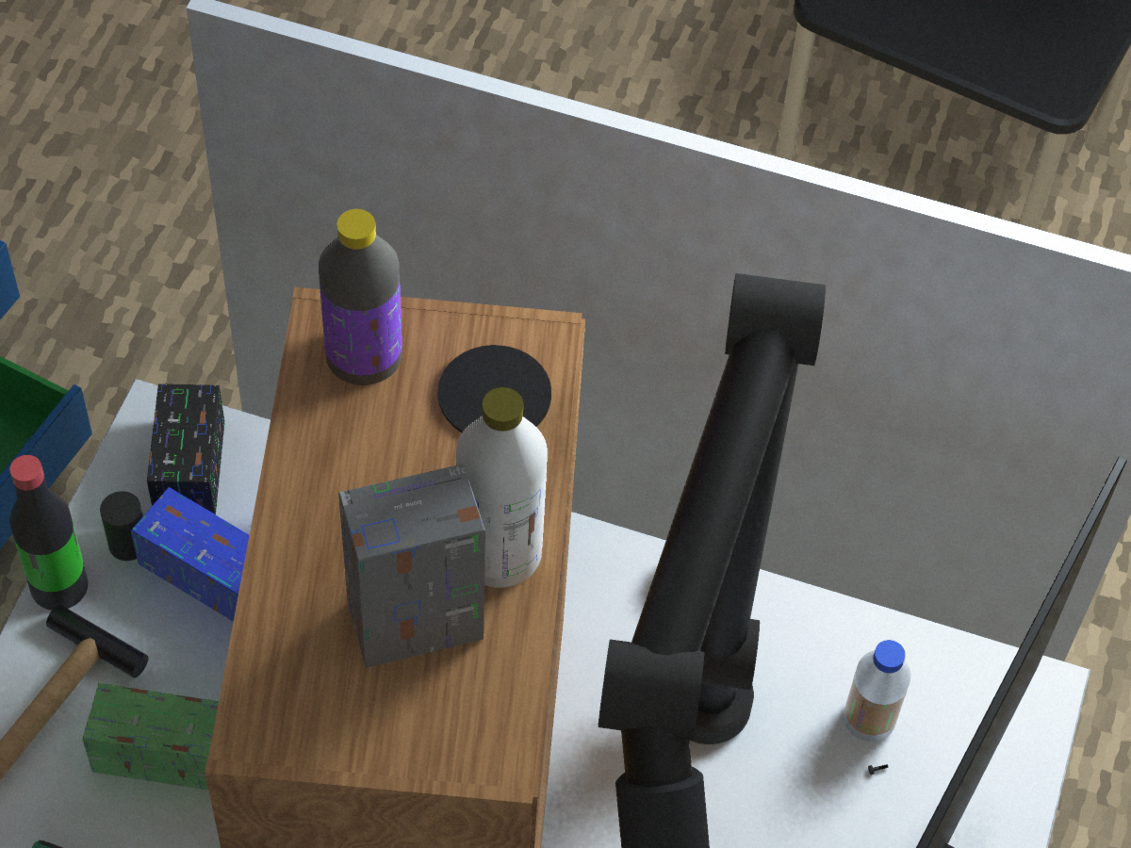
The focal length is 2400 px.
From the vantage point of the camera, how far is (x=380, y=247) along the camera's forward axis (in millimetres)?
1902

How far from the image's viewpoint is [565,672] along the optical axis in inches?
97.56

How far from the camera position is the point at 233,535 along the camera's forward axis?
2.471m

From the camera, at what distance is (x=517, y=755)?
5.998 ft

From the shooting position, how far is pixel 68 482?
133.99 inches

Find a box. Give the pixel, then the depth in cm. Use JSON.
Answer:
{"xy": [187, 443], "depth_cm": 252.8}

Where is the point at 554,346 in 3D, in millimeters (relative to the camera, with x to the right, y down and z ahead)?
(-9, -66, 2038)

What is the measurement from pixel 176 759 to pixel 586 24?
1.900 metres

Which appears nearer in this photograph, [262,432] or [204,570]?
[204,570]

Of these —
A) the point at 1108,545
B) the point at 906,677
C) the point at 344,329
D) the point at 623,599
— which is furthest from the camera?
the point at 1108,545

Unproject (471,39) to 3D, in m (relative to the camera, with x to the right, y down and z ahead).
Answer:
(-0.152, -0.624, 3.891)

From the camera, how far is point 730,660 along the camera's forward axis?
7.630 feet

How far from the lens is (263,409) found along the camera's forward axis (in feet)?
10.248

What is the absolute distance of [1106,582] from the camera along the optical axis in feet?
11.072

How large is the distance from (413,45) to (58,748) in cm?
176.1

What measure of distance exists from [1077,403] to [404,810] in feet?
3.390

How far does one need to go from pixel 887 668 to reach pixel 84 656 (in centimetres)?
80.9
